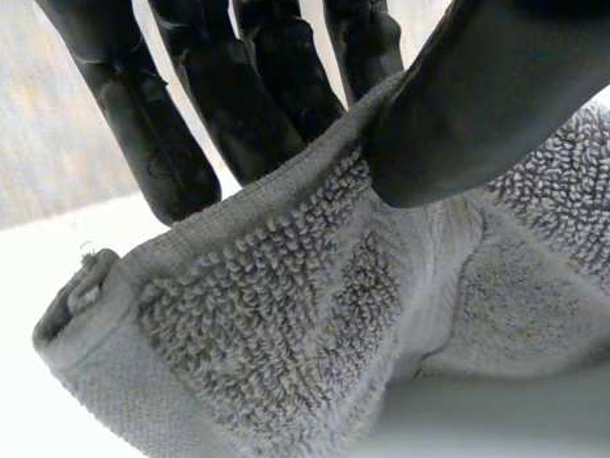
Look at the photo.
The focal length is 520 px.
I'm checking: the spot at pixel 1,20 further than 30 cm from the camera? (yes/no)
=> yes
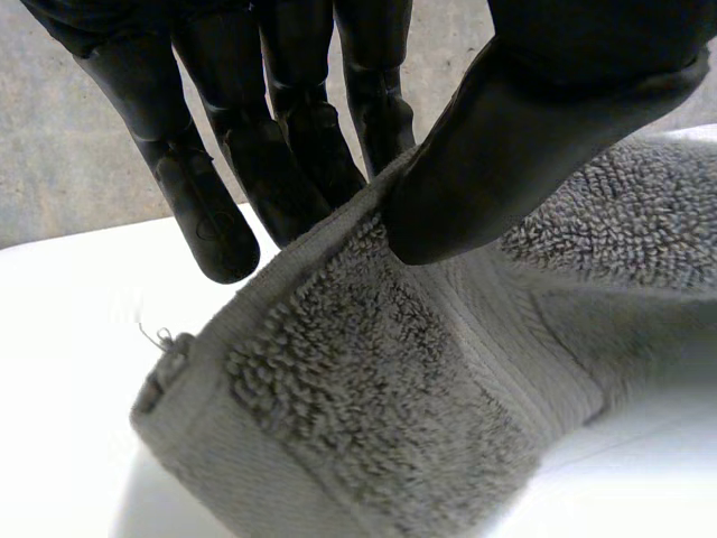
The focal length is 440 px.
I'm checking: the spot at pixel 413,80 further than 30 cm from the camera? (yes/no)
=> yes
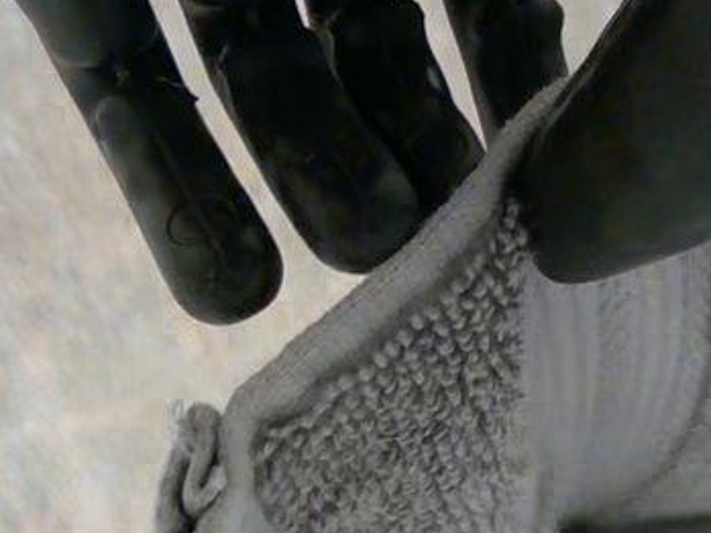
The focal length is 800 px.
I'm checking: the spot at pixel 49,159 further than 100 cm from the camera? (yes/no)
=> no
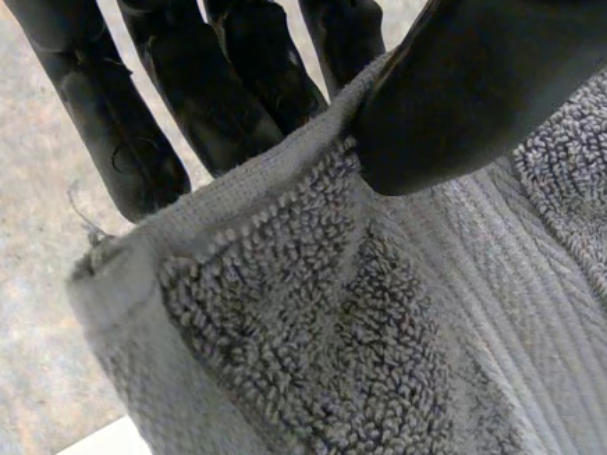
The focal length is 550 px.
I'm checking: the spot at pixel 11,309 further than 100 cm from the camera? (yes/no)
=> no
